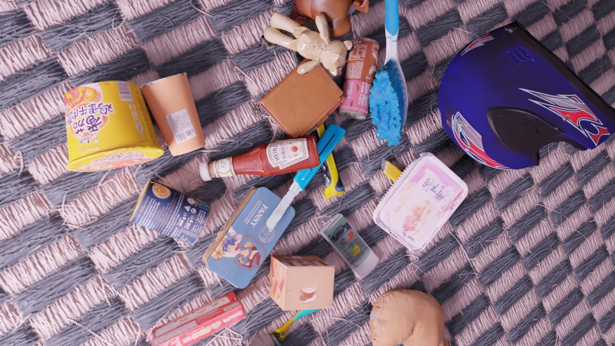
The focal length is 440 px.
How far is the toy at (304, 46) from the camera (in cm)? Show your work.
Opposite edges: (268, 42), (351, 42)
True size parallel to the image plane ≈ 14.3 cm
Size in pixels = 351 - 268 = 83 px
Depth = focal length × true size / size in pixels = 440 × 14.3 / 83 = 75.8 cm
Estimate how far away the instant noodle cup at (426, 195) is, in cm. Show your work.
Opposite edges: (446, 166), (390, 236)
True size parallel to the image plane ≈ 17.9 cm
Size in pixels = √((446 - 390)² + (236 - 166)²) = 90 px
Depth = focal length × true size / size in pixels = 440 × 17.9 / 90 = 87.5 cm
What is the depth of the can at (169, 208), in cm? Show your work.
Opposite edges: (138, 199), (203, 226)
True size parallel to the image plane ≈ 11.6 cm
Size in pixels = √((203 - 138)² + (226 - 199)²) = 70 px
Depth = focal length × true size / size in pixels = 440 × 11.6 / 70 = 72.9 cm
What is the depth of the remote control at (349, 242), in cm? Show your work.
Opposite edges: (329, 221), (371, 271)
True size parallel to the image plane ≈ 13.0 cm
Size in pixels = √((371 - 329)² + (271 - 221)²) = 65 px
Depth = focal length × true size / size in pixels = 440 × 13.0 / 65 = 88.0 cm
